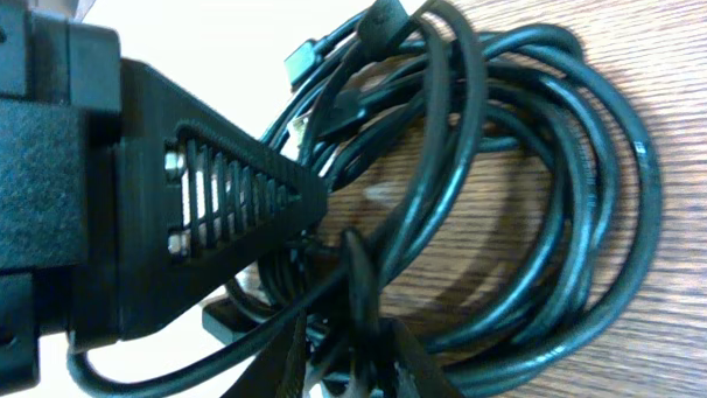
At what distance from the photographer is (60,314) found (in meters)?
0.081

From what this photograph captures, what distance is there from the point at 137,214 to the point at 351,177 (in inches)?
3.27

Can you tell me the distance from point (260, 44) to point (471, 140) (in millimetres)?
162

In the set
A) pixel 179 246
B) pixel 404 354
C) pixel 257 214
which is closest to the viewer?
pixel 404 354

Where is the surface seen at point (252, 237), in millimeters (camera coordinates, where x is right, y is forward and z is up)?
(-31, 115, -12)

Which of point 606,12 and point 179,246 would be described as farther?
point 606,12

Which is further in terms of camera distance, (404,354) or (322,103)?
(322,103)

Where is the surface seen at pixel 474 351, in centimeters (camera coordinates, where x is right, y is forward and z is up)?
(3.6, 11.4, -4.6)

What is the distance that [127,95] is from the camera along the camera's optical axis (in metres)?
0.084

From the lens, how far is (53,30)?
67 millimetres

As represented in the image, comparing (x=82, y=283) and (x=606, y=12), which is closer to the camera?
(x=82, y=283)

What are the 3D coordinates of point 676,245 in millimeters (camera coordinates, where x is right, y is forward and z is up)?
(85, 101, -12)

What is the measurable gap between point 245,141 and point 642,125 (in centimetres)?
11.2

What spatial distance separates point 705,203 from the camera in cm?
10.1

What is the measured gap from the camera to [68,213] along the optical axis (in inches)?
2.52

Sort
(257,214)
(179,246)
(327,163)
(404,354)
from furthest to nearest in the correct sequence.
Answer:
(327,163), (257,214), (179,246), (404,354)

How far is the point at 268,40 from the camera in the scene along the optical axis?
21.4 centimetres

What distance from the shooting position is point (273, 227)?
0.123 meters

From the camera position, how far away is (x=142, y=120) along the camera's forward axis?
0.285 feet

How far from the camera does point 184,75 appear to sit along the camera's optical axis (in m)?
0.247

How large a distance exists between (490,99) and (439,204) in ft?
0.156

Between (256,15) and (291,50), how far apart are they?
50 millimetres
